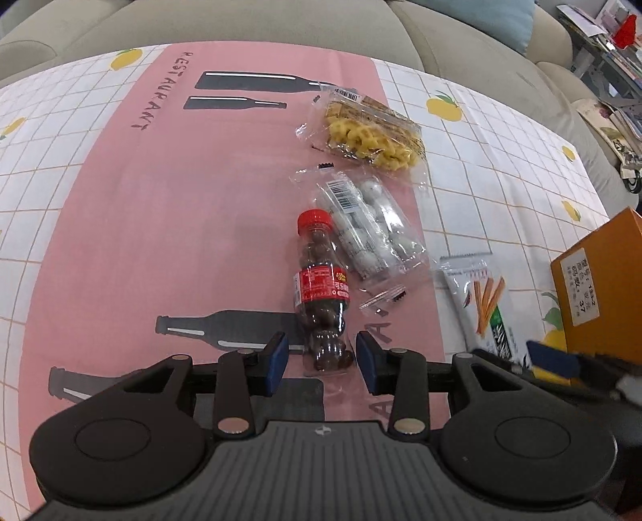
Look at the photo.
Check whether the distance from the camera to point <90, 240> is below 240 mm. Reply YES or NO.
YES

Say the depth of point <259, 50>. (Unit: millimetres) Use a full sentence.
The distance from the camera to point <259, 50> is 306 mm.

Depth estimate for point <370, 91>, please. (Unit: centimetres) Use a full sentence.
Seen from the camera, point <370, 91> lies at a depth of 30.1 cm.

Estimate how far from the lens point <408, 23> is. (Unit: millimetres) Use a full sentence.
Point <408, 23> sits 504 mm from the camera.

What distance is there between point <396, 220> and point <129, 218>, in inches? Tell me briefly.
Straight-line distance, point <396, 220> to point <129, 218>: 7.5 in.

